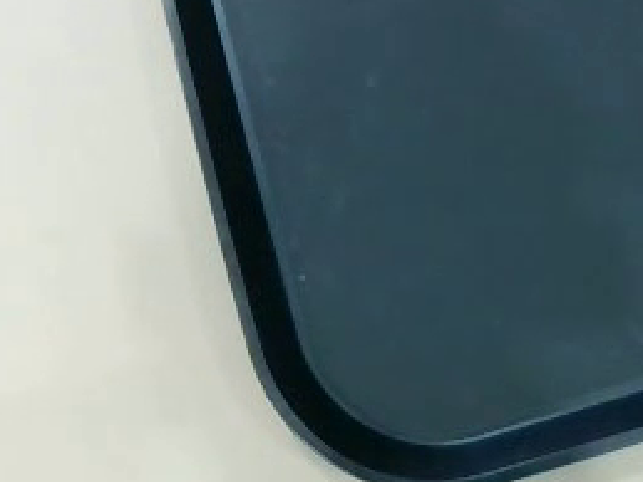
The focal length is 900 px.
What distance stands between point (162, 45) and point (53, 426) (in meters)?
0.14

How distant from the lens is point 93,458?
29.3 cm

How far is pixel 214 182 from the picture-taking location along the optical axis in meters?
0.28

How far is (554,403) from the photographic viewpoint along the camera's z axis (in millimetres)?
267

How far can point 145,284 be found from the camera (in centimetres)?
29.9

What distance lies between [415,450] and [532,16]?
145mm

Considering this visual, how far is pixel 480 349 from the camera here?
0.27 metres

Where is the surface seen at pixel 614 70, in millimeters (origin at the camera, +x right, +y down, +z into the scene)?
(94, -56, 278)

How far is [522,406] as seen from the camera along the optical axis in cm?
26.9

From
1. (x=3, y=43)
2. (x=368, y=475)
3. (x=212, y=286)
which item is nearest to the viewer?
(x=368, y=475)

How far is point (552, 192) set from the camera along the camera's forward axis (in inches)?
10.86

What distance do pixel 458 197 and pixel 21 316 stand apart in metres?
0.16

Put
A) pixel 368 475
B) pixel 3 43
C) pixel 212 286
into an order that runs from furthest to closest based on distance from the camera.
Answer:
pixel 3 43 → pixel 212 286 → pixel 368 475

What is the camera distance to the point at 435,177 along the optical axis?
283 mm

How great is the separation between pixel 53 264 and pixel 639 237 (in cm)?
19.7

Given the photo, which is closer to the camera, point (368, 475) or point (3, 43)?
point (368, 475)

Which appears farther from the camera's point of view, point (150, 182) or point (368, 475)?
point (150, 182)

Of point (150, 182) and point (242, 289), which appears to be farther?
point (150, 182)

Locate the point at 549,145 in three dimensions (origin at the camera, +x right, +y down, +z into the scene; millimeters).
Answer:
(72, -31, 278)

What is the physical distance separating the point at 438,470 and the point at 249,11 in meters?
0.16

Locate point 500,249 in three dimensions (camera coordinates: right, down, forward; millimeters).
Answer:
(55, 3, 276)

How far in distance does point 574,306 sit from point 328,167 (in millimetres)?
90

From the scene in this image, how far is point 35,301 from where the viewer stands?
1.000 ft
